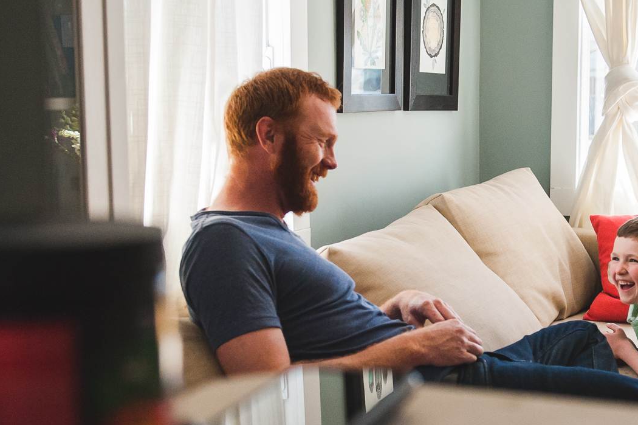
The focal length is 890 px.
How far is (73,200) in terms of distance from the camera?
929 mm

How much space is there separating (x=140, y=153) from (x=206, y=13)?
37cm

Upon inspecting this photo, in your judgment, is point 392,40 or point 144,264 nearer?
point 144,264

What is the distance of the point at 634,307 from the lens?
243 cm

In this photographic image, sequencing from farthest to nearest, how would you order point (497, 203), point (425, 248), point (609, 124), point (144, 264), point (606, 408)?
point (609, 124) > point (497, 203) > point (425, 248) > point (606, 408) > point (144, 264)

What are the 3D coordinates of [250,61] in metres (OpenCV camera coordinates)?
(-0.17, -0.38, 2.24)

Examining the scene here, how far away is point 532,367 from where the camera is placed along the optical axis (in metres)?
1.83

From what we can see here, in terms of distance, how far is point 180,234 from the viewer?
198 centimetres

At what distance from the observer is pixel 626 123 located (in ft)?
11.5

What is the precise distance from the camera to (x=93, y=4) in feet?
3.27

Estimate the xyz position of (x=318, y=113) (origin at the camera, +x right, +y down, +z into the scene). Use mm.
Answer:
(1, -220, 1994)

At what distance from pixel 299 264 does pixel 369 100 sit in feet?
4.08

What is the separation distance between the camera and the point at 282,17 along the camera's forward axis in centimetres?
254

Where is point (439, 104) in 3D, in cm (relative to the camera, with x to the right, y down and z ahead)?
(48, -42, 351)

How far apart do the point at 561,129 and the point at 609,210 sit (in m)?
0.46

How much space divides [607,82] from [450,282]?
5.31 feet

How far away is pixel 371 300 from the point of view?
214 centimetres

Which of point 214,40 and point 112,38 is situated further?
point 214,40

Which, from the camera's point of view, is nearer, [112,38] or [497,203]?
[112,38]

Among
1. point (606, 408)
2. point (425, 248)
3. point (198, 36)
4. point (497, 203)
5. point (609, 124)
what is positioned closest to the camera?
point (606, 408)

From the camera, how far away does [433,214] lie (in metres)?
2.68

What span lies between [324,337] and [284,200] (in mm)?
345

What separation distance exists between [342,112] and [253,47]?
0.62 meters
